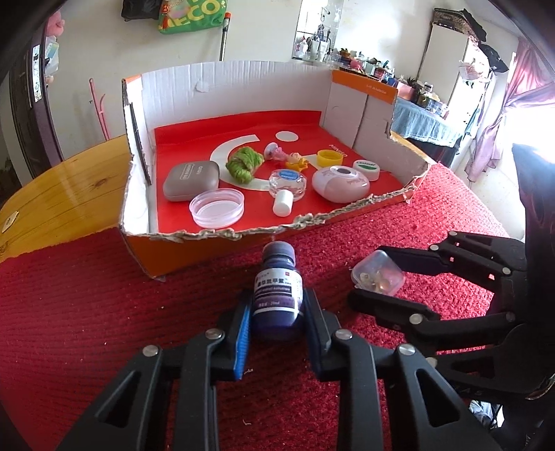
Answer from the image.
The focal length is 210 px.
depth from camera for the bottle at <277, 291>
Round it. 0.10 m.
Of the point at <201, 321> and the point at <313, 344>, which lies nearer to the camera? The point at <313, 344>.
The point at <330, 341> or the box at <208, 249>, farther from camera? The box at <208, 249>.
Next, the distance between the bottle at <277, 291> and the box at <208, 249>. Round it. 0.05 m.
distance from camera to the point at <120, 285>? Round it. 0.12 m.
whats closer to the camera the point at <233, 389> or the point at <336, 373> The point at <336, 373>.
